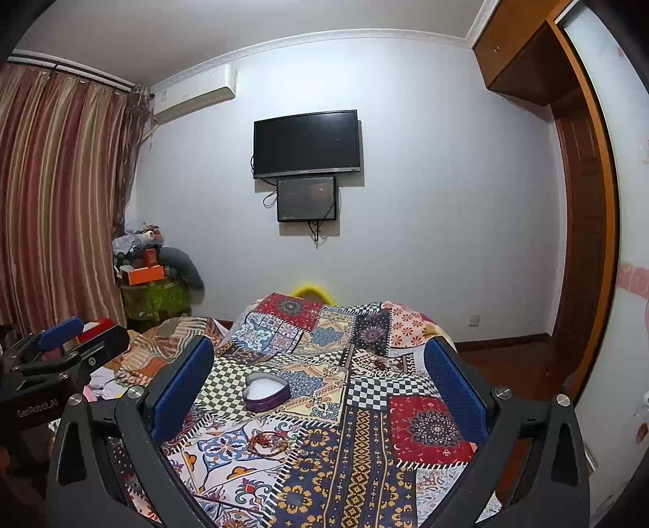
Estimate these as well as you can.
Judging by eye, the spot at pixel [500, 243] is 4.7 ft from the camera.
Judging by eye, the spot at pixel [483, 150] is 4.4 ft from the camera.
Judging by eye, the spot at pixel [448, 441] is 1.0 ft from the camera.
Judging by eye, the spot at pixel [500, 373] is 4.2 ft from the camera.
Judging by eye, the spot at pixel [391, 173] is 4.9 ft from the camera.
Judging by eye, the spot at pixel [318, 203] is 5.1 ft from the camera.
The camera sees the spot at pixel [335, 443] at a depth of 1.1 ft.
As the crow flies, the spot at pixel [483, 150] to the spot at pixel [318, 203] is 4.1 ft.
